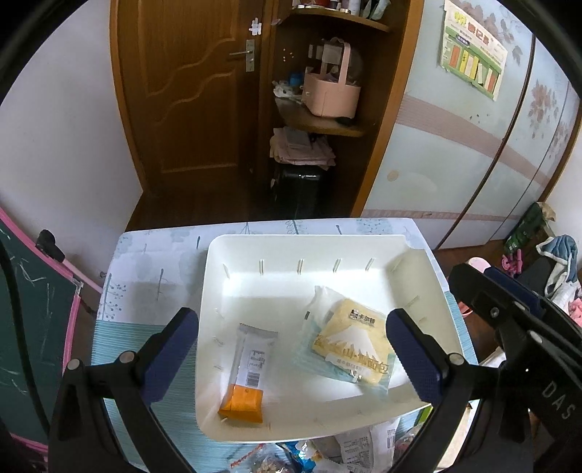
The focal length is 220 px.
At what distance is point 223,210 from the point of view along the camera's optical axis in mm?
1363

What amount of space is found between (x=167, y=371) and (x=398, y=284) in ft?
1.198

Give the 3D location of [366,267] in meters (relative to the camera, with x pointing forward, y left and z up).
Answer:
(0.363, -0.131, -0.036)

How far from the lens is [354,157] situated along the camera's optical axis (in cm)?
80.5

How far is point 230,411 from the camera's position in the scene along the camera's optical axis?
0.205 meters

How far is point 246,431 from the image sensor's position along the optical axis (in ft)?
0.569

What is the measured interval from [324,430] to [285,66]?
4.342 feet

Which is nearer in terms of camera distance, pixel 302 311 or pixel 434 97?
pixel 302 311

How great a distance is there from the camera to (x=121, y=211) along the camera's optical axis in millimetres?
1066

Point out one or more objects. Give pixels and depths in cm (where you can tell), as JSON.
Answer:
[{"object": "wooden door", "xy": [189, 91], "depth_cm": 91.2}, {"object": "pink basket", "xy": [331, 91], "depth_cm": 64.3}, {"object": "green chalkboard", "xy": [33, 328]}, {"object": "yellow bread packet", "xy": [349, 346], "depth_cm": 25.8}, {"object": "white tray", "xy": [276, 284], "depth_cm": 34.2}]

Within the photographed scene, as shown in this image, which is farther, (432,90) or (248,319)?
(432,90)

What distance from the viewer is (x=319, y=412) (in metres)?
0.225

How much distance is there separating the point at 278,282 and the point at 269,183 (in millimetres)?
1131

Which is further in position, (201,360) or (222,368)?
(222,368)

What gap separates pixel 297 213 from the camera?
3.927 ft

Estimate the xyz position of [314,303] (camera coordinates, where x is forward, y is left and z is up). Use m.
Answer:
(0.318, -0.037, -0.084)

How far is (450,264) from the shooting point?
4.153 ft

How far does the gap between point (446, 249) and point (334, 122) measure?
126.6 centimetres
